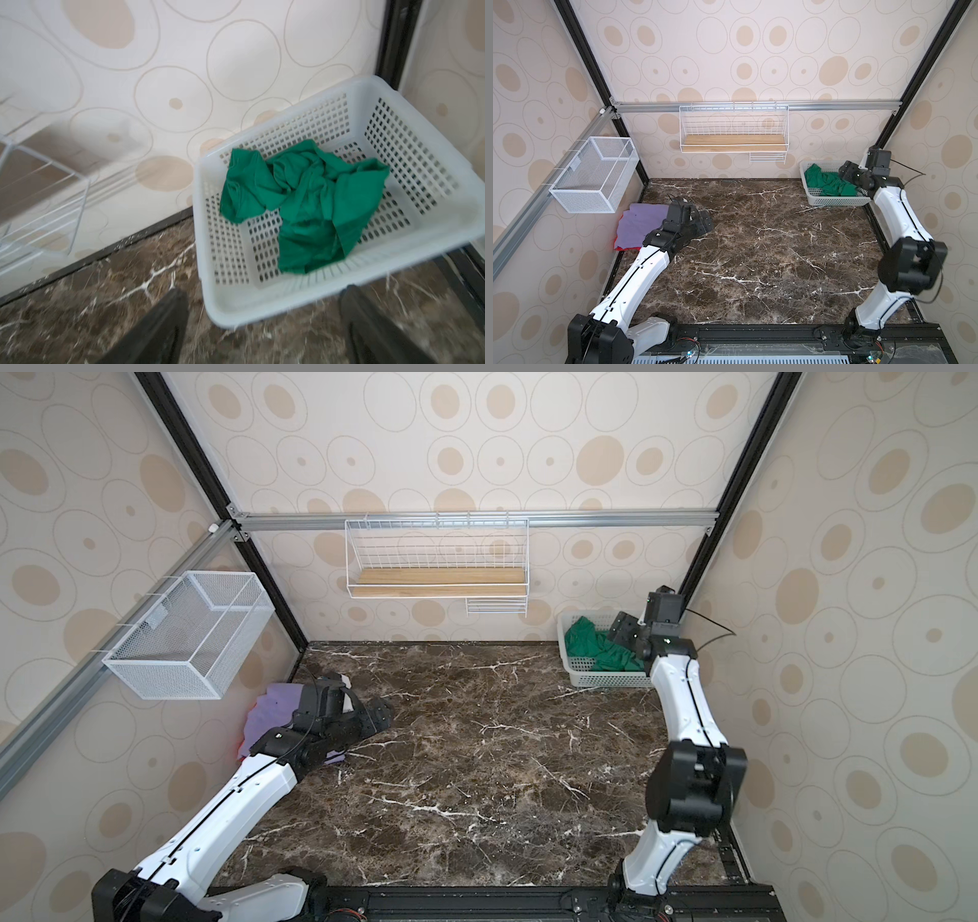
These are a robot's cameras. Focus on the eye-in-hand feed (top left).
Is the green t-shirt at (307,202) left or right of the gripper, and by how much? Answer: 2.8 in right
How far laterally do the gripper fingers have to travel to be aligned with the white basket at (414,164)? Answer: 8.6 in right
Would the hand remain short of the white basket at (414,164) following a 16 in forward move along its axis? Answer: No
